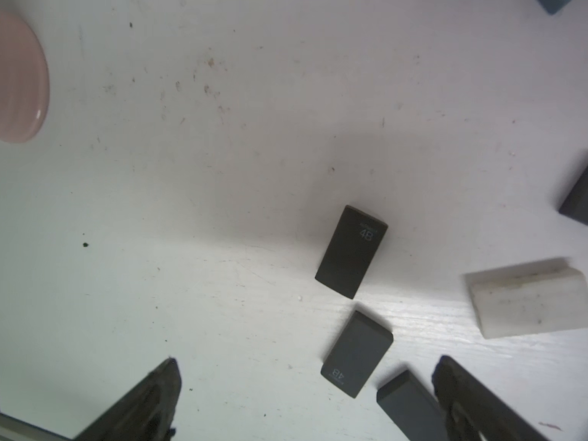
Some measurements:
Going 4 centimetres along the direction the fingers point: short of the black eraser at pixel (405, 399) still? no
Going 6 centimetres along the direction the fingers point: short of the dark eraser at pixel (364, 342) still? no
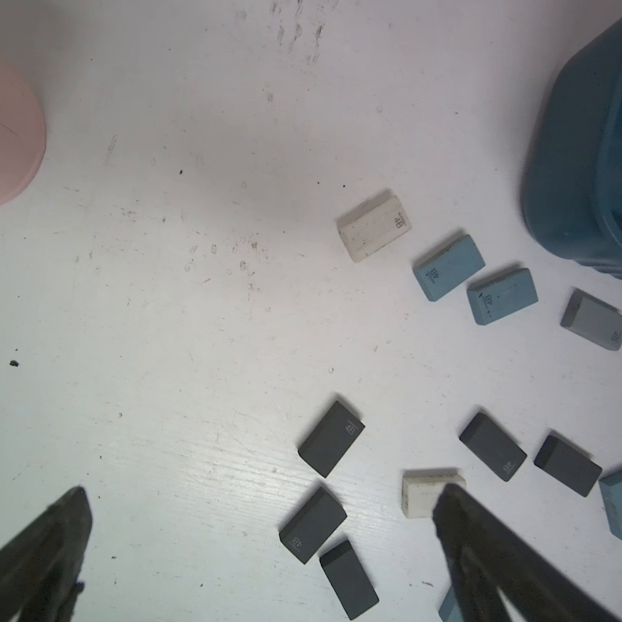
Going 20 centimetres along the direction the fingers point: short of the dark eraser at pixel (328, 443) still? no
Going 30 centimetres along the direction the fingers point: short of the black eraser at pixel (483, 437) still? no
